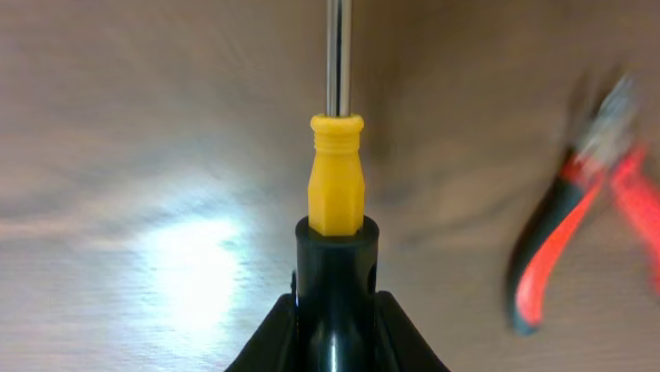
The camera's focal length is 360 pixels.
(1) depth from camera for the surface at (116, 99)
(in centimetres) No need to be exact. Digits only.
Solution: 14
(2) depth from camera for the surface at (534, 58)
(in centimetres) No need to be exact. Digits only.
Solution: 14
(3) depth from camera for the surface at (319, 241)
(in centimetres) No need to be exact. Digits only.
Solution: 8
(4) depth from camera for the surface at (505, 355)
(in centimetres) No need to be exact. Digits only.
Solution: 18
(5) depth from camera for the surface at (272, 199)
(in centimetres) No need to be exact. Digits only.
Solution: 16
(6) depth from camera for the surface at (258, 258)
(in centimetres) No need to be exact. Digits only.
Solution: 16
